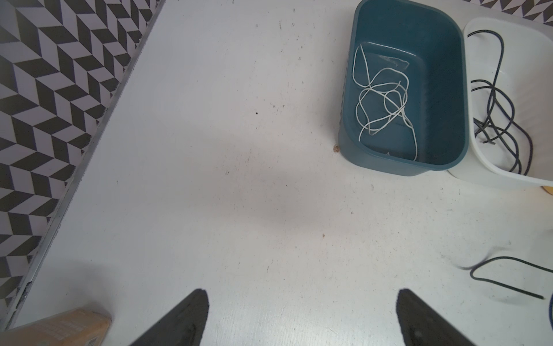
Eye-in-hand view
The distance from the camera to point (477, 154) is 24.3 cm.
The camera is separated from point (343, 187) by 28.9 cm.
Along the camera's viewing axis, point (130, 211) is 24.6 cm out.
Seen from the camera, of point (489, 239) and point (123, 268) the further one is point (489, 239).
Point (64, 88) lies at roughly 25.7 cm from the camera.
From the viewpoint of this photo, point (161, 96) is 29.4 cm away.
The straight-line distance between point (161, 96) and point (123, 268) is 22.9 cm.
